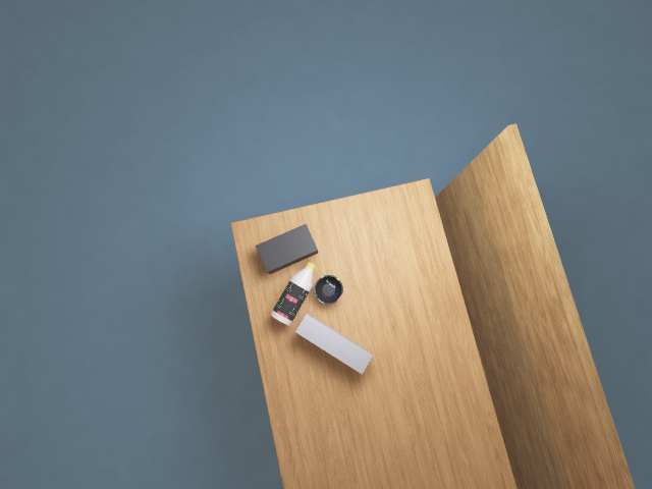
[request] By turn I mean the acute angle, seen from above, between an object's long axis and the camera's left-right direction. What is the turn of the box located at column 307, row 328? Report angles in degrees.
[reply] approx. 32 deg
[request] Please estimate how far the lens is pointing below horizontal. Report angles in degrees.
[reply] approx. 81 deg
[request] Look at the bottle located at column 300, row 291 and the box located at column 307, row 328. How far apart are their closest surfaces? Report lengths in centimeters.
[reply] approx. 2.3 centimeters
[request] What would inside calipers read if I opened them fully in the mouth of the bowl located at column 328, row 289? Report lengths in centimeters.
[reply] approx. 7.7 centimeters
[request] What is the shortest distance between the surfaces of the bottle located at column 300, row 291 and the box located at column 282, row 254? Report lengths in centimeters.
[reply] approx. 1.4 centimeters
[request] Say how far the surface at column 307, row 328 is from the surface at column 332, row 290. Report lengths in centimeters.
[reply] approx. 14.4 centimeters
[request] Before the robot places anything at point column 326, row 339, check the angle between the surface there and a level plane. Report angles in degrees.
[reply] approx. 0 deg
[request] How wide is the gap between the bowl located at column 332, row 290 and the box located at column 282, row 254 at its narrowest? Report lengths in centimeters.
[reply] approx. 7.2 centimeters
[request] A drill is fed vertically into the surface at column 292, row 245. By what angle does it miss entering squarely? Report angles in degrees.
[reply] approx. 0 deg
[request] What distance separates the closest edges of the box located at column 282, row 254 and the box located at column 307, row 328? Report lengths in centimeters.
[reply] approx. 15.1 centimeters
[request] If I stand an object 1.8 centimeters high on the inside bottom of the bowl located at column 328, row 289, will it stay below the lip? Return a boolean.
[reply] true
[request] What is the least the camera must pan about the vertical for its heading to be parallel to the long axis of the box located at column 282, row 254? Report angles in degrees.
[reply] approx. 67 deg
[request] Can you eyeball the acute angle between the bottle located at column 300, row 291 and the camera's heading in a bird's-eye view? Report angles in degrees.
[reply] approx. 30 deg
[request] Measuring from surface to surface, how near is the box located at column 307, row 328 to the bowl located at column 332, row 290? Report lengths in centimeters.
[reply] approx. 4.9 centimeters
